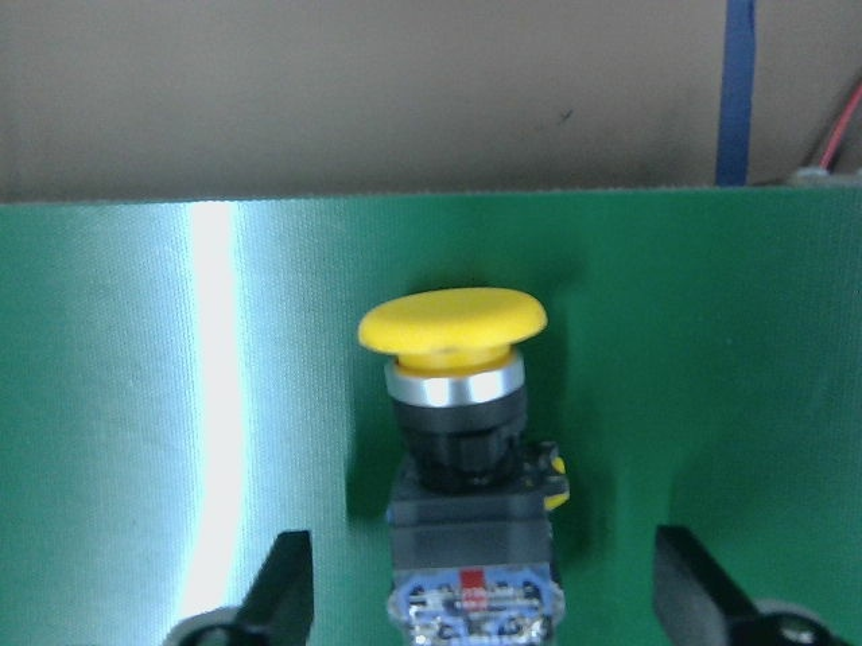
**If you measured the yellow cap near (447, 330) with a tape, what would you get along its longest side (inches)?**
about 1.5 in

